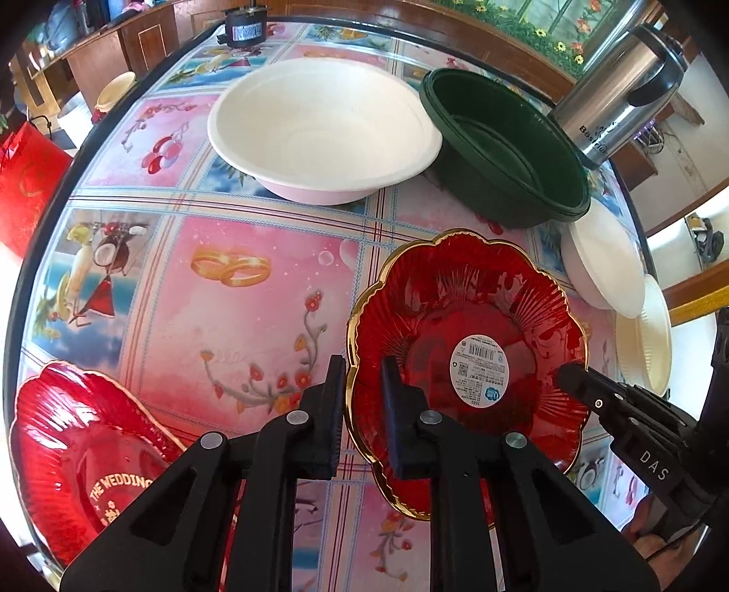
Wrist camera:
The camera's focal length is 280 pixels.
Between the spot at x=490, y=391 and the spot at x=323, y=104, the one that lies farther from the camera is the spot at x=323, y=104.
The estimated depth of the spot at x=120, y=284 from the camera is 5.4 inches.
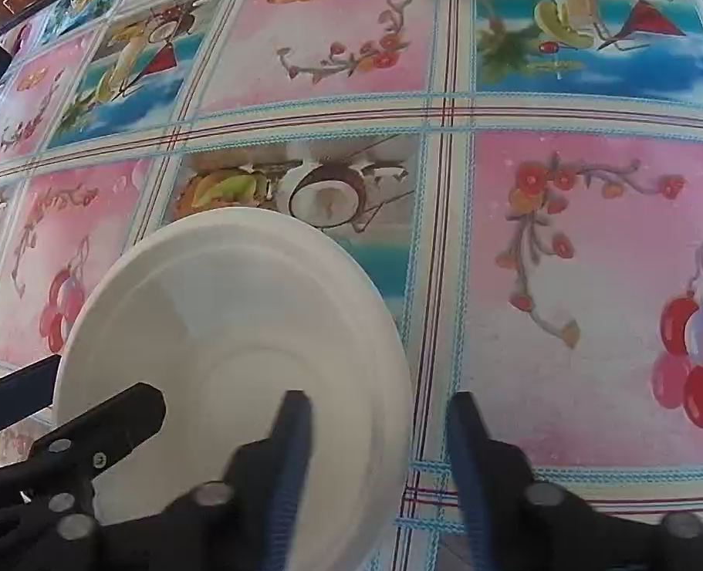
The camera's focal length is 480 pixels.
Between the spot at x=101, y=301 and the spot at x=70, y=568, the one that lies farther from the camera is the spot at x=101, y=301.
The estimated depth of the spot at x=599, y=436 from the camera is 5.2 inches.
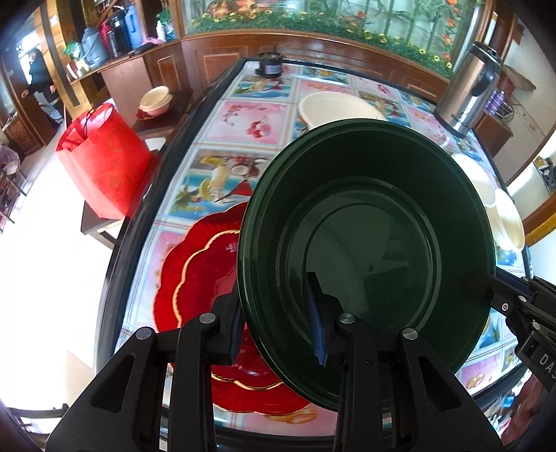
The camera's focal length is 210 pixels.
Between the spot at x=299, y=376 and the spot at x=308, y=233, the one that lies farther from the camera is the spot at x=308, y=233.
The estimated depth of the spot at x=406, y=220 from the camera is 5.8 inches.
